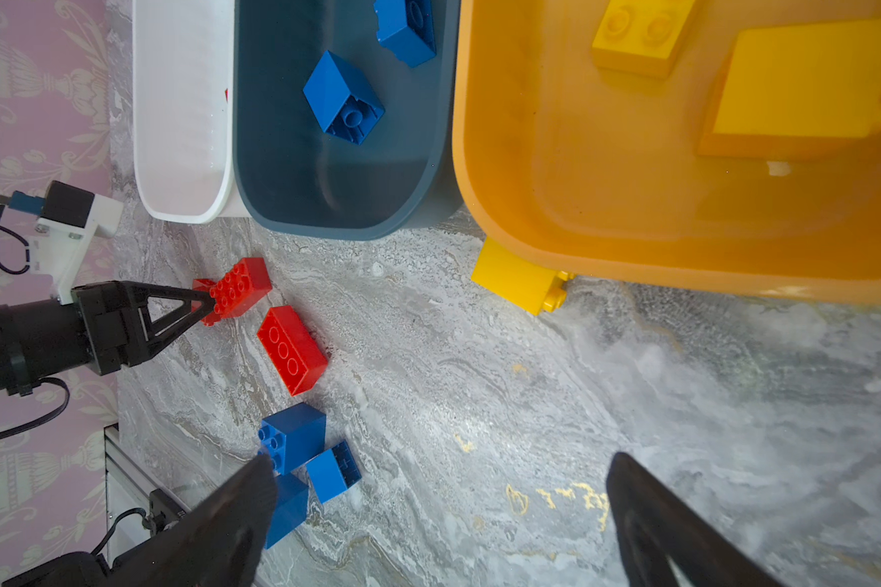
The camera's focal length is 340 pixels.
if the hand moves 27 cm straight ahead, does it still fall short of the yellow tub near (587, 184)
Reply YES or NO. NO
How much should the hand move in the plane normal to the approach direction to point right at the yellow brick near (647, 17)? right 3.5 in and up 4.5 in
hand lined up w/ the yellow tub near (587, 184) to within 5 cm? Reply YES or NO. NO
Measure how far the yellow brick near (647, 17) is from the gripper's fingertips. 7.1 in
